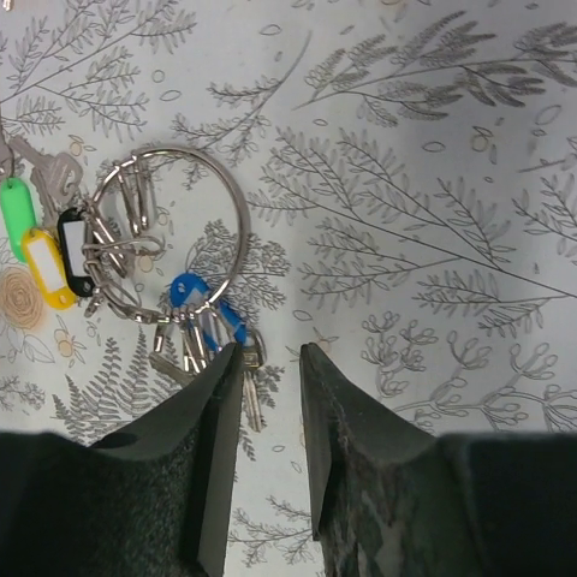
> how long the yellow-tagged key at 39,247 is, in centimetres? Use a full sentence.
The longest side of the yellow-tagged key at 39,247 is approximately 4.8 cm.
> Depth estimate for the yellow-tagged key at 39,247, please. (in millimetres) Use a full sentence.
Looking through the camera, the yellow-tagged key at 39,247 is about 262 mm away.
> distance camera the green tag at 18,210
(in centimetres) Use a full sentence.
Relative to the camera, the green tag at 18,210 sits at a depth of 26.7 cm.
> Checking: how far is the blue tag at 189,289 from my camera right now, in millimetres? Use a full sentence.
In camera coordinates, the blue tag at 189,289 has a depth of 234 mm.
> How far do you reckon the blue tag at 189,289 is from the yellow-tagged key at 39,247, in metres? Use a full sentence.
The blue tag at 189,289 and the yellow-tagged key at 39,247 are 0.097 m apart.
